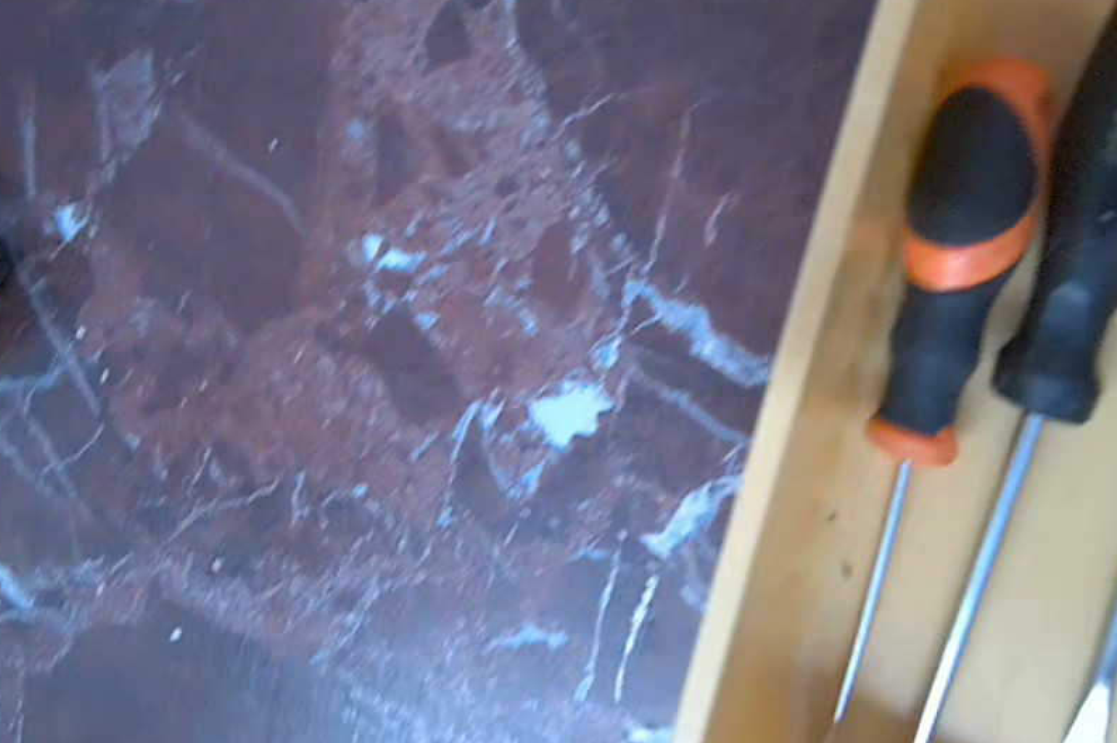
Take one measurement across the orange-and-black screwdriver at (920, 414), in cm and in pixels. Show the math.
True span ≈ 14.1 cm
Edge pixels: (844, 719), (1009, 61)
Span in pixels = √((1009 - 844)² + (719 - 61)²) = 678 px
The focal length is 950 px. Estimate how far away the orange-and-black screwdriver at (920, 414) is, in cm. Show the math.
Depth = focal length · true span / span in pixels = 950 · 14.1 / 678 = 19.8 cm
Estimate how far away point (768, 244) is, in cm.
22.9
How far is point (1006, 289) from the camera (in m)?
0.21
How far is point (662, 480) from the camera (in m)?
0.24
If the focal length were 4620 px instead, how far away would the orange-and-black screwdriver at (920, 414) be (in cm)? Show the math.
Depth = focal length · true span / span in pixels = 4620 · 14.1 / 678 = 96.1 cm
